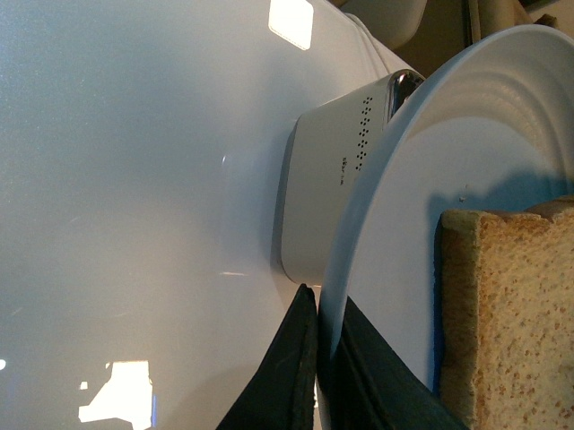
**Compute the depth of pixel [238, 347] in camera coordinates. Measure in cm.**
44.1 cm

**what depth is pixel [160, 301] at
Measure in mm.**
389 mm

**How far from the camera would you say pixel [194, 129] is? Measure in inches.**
17.0 in

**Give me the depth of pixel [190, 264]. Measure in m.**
0.414 m

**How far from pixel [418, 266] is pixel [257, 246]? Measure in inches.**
13.9 in

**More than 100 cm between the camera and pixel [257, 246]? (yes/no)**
no

